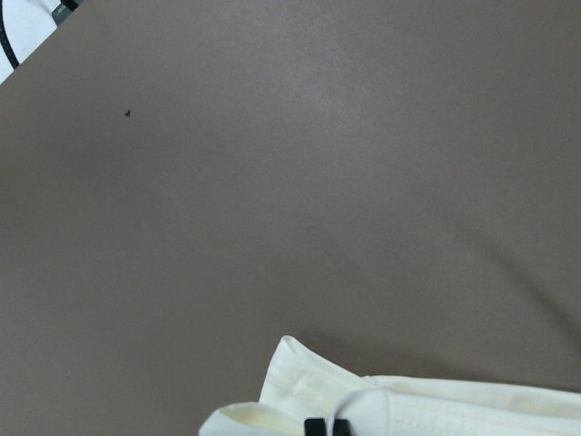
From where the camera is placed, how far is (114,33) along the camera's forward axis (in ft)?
0.83

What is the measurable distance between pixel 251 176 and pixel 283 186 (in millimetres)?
19

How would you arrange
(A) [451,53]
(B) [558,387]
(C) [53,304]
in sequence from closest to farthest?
(B) [558,387] → (A) [451,53] → (C) [53,304]

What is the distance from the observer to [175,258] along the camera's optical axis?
0.23 m

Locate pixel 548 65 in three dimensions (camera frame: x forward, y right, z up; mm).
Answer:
(201, 123, 72)

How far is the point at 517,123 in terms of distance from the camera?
20.1cm

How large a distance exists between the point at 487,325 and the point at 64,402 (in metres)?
0.23

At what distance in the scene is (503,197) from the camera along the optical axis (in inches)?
7.81

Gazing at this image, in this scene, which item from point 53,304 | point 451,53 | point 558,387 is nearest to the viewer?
point 558,387

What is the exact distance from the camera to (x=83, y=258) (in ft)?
0.79

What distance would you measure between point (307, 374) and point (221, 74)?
6.51 inches

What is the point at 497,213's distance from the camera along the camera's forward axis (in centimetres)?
19.8

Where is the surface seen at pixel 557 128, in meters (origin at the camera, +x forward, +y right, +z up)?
(0.197, 0.125, 0.041)

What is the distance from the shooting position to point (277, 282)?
0.708 feet

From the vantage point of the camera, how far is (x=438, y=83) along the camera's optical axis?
0.21m

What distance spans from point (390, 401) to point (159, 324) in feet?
0.41

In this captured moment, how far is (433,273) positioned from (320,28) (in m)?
0.14

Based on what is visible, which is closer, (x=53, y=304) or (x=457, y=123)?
(x=457, y=123)

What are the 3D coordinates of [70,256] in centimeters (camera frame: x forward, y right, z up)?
(24.1, -12.7, -2.3)

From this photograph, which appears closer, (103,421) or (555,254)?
(555,254)

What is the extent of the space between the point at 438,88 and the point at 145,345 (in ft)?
0.67

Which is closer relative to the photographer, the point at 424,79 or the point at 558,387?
the point at 558,387

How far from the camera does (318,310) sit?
21.0 centimetres
